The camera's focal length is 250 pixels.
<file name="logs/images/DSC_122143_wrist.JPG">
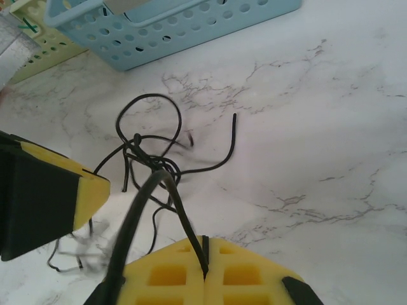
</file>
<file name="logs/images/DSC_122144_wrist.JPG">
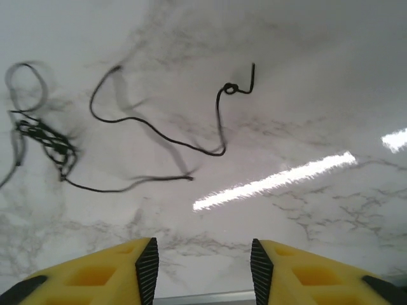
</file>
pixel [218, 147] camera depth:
17.3 cm
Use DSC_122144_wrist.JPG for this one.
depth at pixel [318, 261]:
7.1 cm
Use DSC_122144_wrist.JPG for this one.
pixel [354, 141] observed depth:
14.0 cm
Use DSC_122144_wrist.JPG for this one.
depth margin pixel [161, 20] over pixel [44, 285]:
9.6 cm
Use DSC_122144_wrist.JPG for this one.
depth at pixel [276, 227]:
17.8 cm
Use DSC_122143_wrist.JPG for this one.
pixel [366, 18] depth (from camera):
18.5 cm
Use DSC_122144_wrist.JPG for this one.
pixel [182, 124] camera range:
17.7 cm
